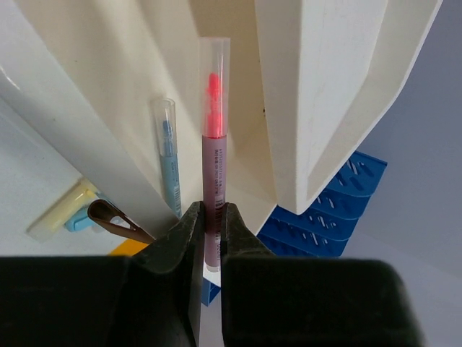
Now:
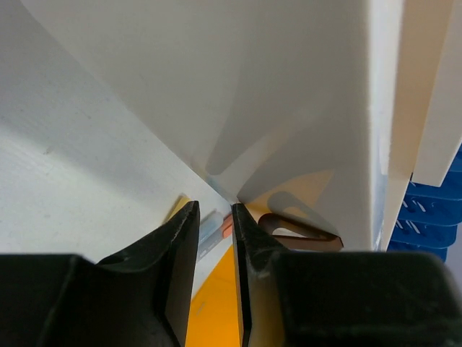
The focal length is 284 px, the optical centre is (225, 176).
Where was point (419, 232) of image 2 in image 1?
[317, 243]
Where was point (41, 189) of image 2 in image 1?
out of view
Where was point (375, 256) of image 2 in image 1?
on the gripper
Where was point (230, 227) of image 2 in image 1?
hidden
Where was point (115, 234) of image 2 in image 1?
[21, 180]
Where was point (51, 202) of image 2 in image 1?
out of view
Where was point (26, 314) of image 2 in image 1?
on the gripper
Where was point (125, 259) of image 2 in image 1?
on the gripper
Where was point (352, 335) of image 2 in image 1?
on the gripper
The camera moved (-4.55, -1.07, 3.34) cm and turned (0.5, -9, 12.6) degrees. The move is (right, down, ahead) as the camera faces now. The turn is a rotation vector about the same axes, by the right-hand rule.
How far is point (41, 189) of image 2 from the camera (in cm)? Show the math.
Match in image 1: out of view, so can't triangulate
Estimated depth: about 21.9 cm
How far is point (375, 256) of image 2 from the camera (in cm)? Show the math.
Match in image 1: it moves with the camera, so can't triangulate
Estimated depth: about 3.4 cm
